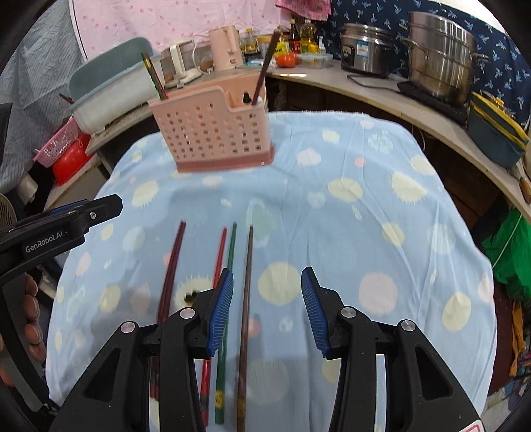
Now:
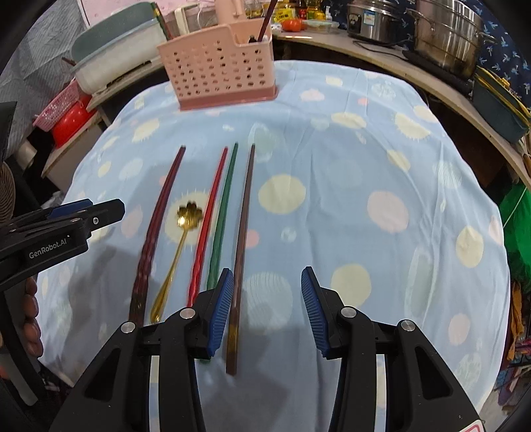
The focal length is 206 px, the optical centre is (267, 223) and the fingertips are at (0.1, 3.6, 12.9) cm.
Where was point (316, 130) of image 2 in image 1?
[313, 207]
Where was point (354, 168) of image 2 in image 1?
[348, 251]
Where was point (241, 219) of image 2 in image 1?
[243, 304]
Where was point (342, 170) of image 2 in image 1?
[337, 254]
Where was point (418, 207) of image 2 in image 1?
[408, 284]
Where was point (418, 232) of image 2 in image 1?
[406, 310]
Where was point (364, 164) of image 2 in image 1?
[359, 245]
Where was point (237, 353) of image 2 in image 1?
[245, 419]
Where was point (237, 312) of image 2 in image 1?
[244, 387]
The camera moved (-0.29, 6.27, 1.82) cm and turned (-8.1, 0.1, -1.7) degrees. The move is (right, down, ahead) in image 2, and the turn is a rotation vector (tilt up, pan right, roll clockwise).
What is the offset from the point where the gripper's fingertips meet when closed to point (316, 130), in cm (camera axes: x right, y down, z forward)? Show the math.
Same point in image 1: (313, 207)
Lens distortion: too large to triangulate
Estimated depth ≈ 23.9 cm
Right of the camera ≈ 6.3 cm
Down from the camera ≈ -11.9 cm
Offset = (right, down, depth) - fingertips = (6.3, -11.9, 23.9) - (0.1, 3.6, 12.9) = (6.2, -15.5, 11.0) cm
Between the fingers? no
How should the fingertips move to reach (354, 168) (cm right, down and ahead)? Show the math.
Same point in image 1: (348, 251)
Lens distortion: too large to triangulate
Estimated depth ≈ 20.6 cm
Right of the camera ≈ 9.6 cm
Down from the camera ≈ -6.0 cm
Offset = (right, down, depth) - fingertips = (9.6, -6.0, 20.6) - (0.1, 3.6, 12.9) = (9.5, -9.6, 7.7) cm
Between the fingers? no
